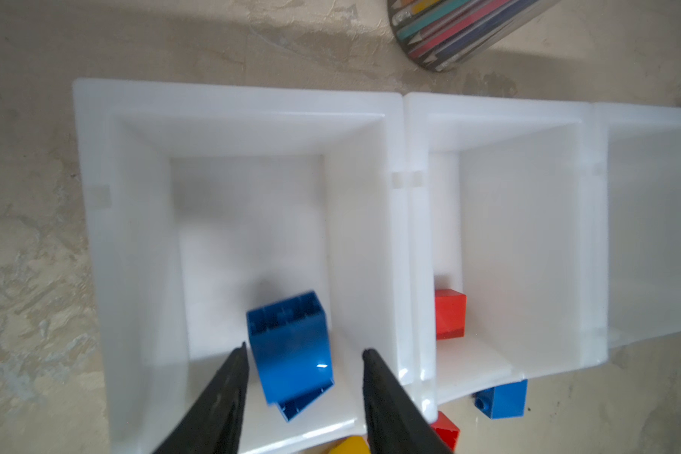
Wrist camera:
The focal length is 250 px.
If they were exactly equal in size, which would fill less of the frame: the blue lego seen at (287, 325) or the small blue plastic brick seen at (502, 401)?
the small blue plastic brick
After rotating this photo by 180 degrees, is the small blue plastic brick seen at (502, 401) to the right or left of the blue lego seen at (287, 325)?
left
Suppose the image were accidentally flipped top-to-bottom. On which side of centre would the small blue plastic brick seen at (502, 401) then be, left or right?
right
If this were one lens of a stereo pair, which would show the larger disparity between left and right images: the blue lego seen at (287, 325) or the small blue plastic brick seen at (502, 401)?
the blue lego
